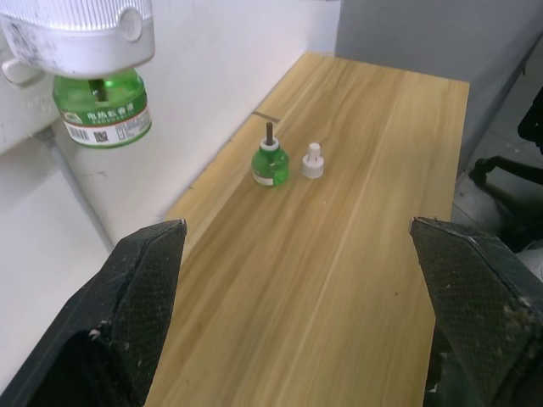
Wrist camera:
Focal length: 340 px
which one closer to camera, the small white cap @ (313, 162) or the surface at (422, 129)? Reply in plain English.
Between the small white cap @ (313, 162) and the surface at (422, 129), the one more in the foreground is the small white cap @ (313, 162).
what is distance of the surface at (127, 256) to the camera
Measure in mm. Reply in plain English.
In this image, the depth of the surface at (127, 256) is roughly 72 mm.
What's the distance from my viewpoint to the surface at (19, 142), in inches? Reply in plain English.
The range from the camera to the surface at (19, 142) is 6.8 in.
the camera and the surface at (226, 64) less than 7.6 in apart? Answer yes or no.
No.
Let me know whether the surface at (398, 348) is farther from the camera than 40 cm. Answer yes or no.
No.
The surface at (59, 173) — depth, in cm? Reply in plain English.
The surface at (59, 173) appears at a camera distance of 22.2 cm.
